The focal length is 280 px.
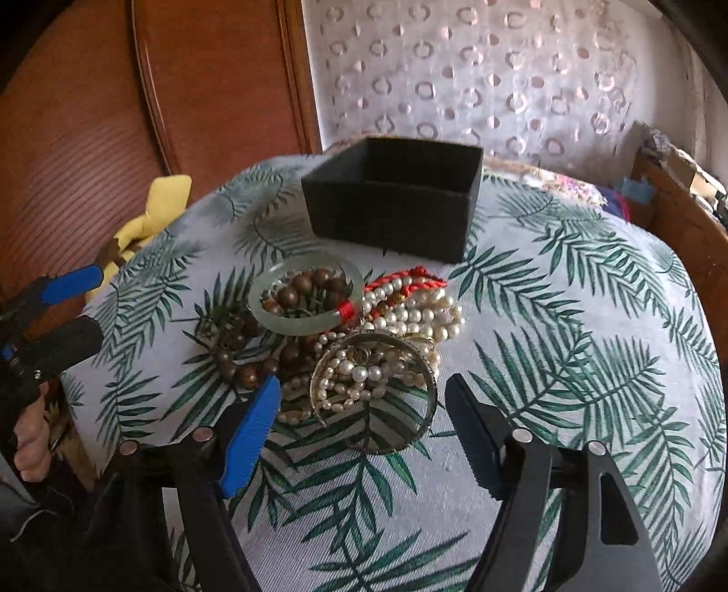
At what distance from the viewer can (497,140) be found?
1537 millimetres

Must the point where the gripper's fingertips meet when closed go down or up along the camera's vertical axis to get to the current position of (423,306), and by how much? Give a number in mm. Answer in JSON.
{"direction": "up", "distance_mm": 37}

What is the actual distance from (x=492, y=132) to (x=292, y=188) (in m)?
1.875

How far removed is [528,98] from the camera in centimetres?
119.5

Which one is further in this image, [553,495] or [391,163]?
[391,163]

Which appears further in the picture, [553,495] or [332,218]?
[332,218]

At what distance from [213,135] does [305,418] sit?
3.392 ft

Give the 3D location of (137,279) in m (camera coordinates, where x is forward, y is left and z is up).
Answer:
(0.240, 0.254, 0.031)

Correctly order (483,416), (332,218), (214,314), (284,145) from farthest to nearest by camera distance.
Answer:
(284,145)
(332,218)
(214,314)
(483,416)

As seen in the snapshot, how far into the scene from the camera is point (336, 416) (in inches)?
5.22

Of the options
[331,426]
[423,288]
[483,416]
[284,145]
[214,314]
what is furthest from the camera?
[284,145]

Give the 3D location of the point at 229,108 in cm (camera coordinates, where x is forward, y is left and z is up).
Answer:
(75.5, 49.2, 73.2)

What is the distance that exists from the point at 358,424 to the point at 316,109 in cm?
246.2

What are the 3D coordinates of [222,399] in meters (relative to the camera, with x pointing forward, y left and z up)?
(0.143, 0.082, -0.054)

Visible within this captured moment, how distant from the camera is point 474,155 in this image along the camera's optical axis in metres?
0.222

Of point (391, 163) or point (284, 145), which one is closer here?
point (391, 163)

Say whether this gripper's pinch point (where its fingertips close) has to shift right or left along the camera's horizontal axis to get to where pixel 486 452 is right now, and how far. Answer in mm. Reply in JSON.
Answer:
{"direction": "right", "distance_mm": 36}

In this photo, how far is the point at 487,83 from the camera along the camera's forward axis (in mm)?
1255

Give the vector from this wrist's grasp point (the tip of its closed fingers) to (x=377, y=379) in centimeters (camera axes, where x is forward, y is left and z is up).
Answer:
(0.6, -0.6, 0.1)

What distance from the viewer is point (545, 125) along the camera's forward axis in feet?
4.177

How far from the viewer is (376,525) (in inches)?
3.75

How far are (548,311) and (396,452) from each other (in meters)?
0.133

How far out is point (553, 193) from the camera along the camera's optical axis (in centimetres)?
26.8

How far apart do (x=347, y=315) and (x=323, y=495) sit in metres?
0.091

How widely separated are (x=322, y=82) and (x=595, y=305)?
2384mm

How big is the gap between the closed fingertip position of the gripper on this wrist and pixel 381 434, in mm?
26

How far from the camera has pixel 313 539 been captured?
91 mm
